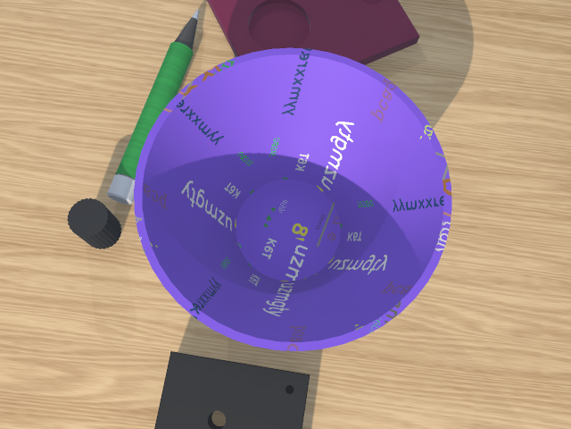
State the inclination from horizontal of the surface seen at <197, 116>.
Approximately 63 deg
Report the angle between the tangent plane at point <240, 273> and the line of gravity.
Approximately 29 deg
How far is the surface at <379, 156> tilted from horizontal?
Approximately 62 deg
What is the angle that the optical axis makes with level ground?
Approximately 74 deg
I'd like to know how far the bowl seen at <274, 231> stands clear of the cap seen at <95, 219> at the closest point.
Approximately 4 centimeters
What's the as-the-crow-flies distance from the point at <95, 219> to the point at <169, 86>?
Approximately 10 centimeters
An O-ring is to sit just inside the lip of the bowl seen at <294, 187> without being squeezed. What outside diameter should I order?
Approximately 14 centimeters
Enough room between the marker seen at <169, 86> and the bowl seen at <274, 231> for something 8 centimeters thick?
No
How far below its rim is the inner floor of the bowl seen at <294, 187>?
Approximately 8 centimeters
